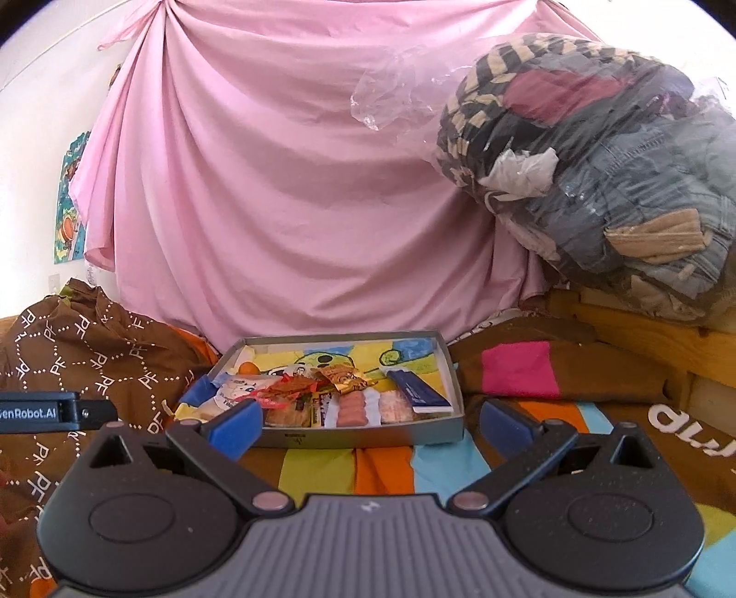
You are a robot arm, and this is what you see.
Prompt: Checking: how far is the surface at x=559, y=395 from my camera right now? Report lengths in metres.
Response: I'd say 0.325m.

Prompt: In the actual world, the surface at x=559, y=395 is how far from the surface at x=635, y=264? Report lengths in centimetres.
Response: Just about 17.7cm.

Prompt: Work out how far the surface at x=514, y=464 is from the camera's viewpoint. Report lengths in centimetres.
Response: 6.7cm.

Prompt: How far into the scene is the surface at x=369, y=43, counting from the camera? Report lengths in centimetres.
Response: I'd estimate 53.2cm.

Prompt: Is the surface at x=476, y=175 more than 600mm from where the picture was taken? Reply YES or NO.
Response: NO.

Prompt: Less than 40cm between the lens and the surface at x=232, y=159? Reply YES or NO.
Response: NO.

